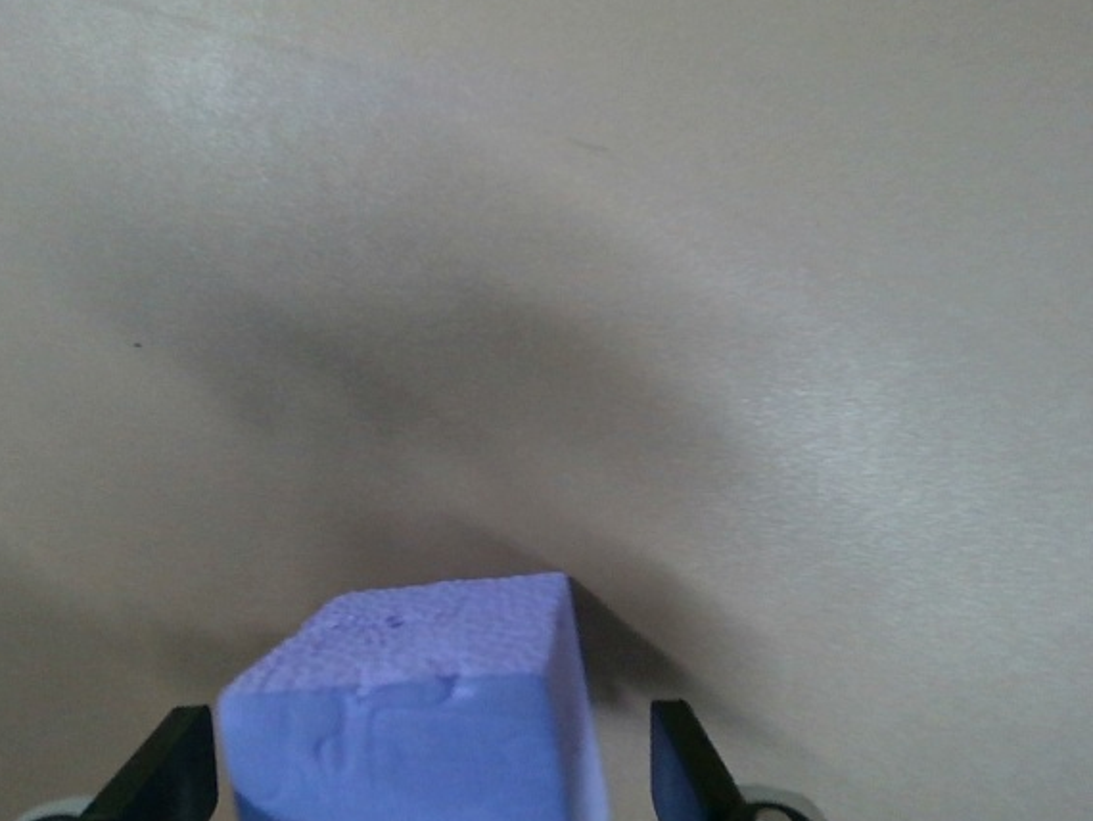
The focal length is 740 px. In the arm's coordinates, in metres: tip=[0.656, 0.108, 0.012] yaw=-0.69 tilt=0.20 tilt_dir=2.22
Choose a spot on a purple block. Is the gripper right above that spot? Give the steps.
Purple block: pixel (413, 768)
Going straight down, the gripper lands at: (435, 712)
Error right in the picture ≈ 0.008 m (measured in the arm's xy plane; from this camera angle, the point appears left of the landing spot)
Error up in the picture ≈ 0.012 m (measured in the arm's xy plane; from this camera angle, the point appears below the landing spot)
Picture right, in the arm's axes = (cos(yaw), sin(yaw)) = (cos(-0.69), sin(-0.69)) = (0.771, -0.637)
Picture up, in the arm's axes = (-sin(yaw), cos(yaw)) = (0.637, 0.771)
Move = error right × picture right + error up × picture up = 0.008 × (0.771, -0.637) + 0.012 × (0.637, 0.771) = (0.014, 0.004) m
Goal = tip + move = (0.656, 0.108) + (0.014, 0.004) = (0.670, 0.112) m
Distance to move = √(0.014² + 0.004²) = 0.015 m
Lined up (within 0.02 m)? 0.015 < 0.02, so yes
